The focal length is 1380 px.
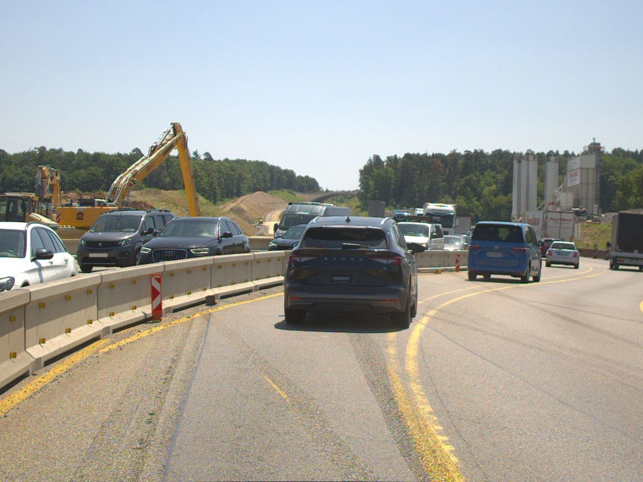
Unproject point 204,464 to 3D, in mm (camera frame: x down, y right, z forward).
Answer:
(1374, -725, 8531)

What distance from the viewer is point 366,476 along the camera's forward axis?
323 inches

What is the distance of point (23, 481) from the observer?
7.89m

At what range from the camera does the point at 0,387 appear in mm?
11194

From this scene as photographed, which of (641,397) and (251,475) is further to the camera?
(641,397)

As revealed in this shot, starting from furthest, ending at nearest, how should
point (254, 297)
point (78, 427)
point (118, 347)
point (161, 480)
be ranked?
1. point (254, 297)
2. point (118, 347)
3. point (78, 427)
4. point (161, 480)

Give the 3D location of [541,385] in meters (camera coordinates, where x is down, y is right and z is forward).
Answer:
(1.40, 2.15, 13.49)

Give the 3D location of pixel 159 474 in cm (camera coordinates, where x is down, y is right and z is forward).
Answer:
(136, -95, 803)

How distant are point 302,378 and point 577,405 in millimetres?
2642

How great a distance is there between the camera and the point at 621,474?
8.56 metres

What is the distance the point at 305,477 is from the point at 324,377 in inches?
200

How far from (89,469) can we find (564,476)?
2.88 m

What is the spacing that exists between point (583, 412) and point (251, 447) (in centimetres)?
363

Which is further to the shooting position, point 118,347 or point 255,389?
point 118,347

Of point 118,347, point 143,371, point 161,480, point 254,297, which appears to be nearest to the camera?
point 161,480

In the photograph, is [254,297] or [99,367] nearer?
[99,367]

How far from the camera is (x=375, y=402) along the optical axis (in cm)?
1188

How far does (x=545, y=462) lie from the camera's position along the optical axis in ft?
29.4

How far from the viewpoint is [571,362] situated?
52.6 ft

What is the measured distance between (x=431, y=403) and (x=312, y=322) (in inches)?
343

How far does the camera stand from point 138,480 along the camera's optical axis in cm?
793

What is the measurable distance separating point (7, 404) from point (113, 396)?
929mm

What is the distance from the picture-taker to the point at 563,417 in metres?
11.2
